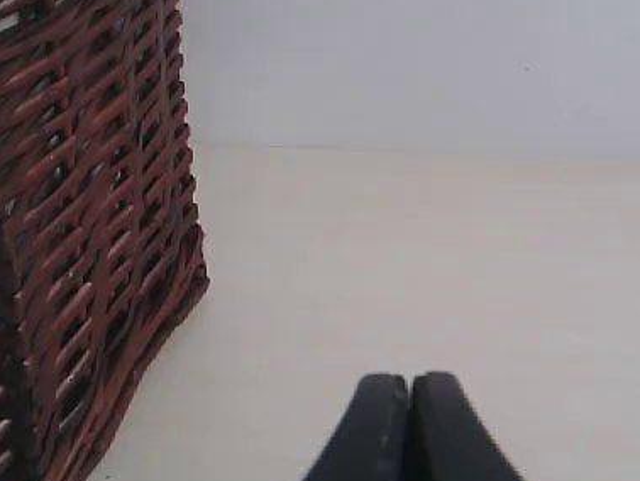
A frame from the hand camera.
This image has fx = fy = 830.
Q1. Estimate the distance between the camera and the spot at 92,253.
A1. 36 cm

Q2. From where this photo was taken, how far away is the spot at 4,14?
A2. 27 cm

Q3. From where this photo was taken, how far away is the spot at 261,75?
A3. 69 cm

Q4. Find the distance between the spot at 80,231 and the camera.
A4. 35 cm

Q5. Less than 80 cm from the camera: is that where the spot at 204,436 is?
A5. yes

Q6. Check if the spot at 474,224 is closer to camera than the spot at 156,334.
A6. no

Q7. Now find how far the spot at 80,231 is from the spot at 474,224.
A7. 32 cm

